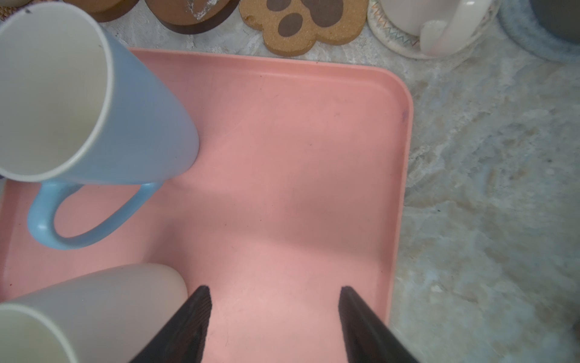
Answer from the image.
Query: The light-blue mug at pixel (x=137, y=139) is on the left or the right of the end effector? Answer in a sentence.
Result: The side of the gripper that the light-blue mug at pixel (x=137, y=139) is on is the left.
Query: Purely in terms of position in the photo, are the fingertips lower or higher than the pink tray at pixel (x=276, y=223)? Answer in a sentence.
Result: In the photo, the fingertips appear lower than the pink tray at pixel (x=276, y=223).
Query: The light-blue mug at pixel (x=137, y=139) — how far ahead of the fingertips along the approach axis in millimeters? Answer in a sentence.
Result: Counting only the direction the gripper points, the light-blue mug at pixel (x=137, y=139) is ahead of the jaw tips by 51 millimeters.
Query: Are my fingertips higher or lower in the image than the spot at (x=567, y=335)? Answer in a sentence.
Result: In the image, the fingertips appear higher than the spot at (x=567, y=335).
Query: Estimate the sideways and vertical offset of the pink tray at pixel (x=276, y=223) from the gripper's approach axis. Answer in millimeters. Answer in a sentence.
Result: The alignment correction needed for the pink tray at pixel (x=276, y=223) in the tool frame is 2 millimeters to the left and 26 millimeters down.
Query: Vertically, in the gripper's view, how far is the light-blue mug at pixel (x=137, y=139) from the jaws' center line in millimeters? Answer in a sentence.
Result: Looking through the wrist camera, the vertical separation between the gripper's forward line and the light-blue mug at pixel (x=137, y=139) is 56 millimeters up.
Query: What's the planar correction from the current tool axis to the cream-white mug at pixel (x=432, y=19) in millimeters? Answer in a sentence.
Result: Lining up the fingers on the cream-white mug at pixel (x=432, y=19) means moving them 115 millimeters to the right and 121 millimeters up.
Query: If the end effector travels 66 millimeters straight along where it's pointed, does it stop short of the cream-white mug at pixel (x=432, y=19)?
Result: Yes.
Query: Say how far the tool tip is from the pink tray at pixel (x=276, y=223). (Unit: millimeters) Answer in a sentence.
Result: From the end effector fingertips to the pink tray it is 90 millimeters.
